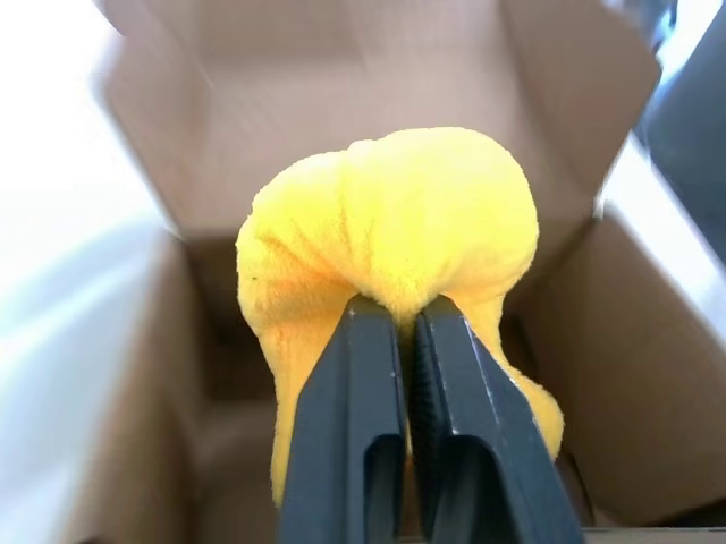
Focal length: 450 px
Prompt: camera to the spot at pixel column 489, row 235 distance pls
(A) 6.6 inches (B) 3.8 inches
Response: B

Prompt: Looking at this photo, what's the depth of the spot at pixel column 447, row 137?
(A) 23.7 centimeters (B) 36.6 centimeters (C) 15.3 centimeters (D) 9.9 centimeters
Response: D

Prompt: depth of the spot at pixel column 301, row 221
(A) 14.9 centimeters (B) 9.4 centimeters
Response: B

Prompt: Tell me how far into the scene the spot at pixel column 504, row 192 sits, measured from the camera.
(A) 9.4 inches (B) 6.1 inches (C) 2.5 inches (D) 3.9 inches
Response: D

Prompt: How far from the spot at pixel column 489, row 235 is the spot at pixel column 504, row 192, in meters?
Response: 0.011 meters

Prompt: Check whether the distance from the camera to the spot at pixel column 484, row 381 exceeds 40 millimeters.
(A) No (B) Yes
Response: B

